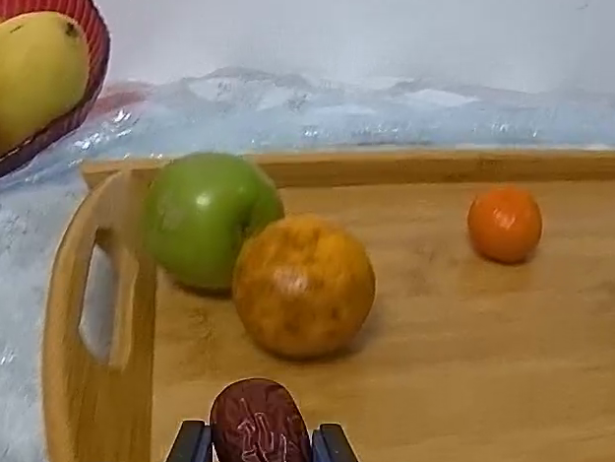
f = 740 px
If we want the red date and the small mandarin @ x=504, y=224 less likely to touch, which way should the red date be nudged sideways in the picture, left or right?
left

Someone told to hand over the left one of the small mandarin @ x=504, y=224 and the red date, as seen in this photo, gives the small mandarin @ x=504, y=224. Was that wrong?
yes

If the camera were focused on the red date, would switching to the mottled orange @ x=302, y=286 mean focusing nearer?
no

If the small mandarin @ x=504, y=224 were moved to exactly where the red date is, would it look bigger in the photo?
yes

